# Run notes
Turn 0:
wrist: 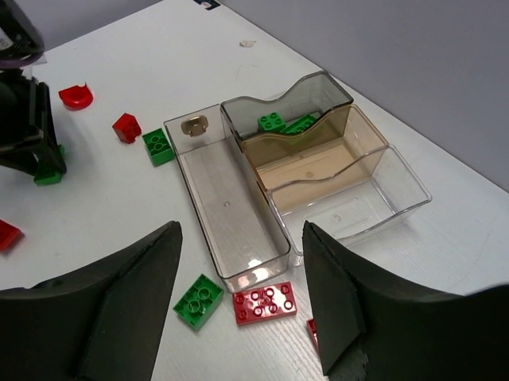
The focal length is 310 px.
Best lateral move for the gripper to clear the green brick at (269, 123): left.
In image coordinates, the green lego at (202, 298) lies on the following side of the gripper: left.
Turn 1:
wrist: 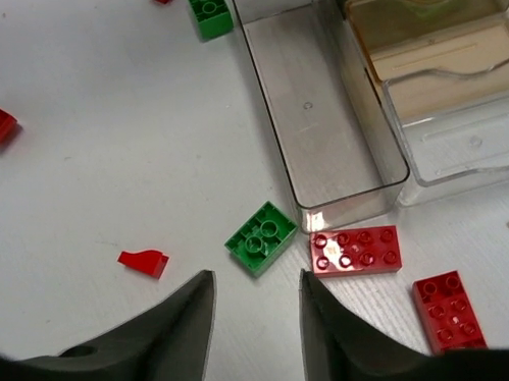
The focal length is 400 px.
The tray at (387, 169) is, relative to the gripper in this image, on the right.
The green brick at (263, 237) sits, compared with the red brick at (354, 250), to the left in the photo.
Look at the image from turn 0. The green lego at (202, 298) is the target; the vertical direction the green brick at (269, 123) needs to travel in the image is down.
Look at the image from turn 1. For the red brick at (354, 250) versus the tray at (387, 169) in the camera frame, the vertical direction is down.
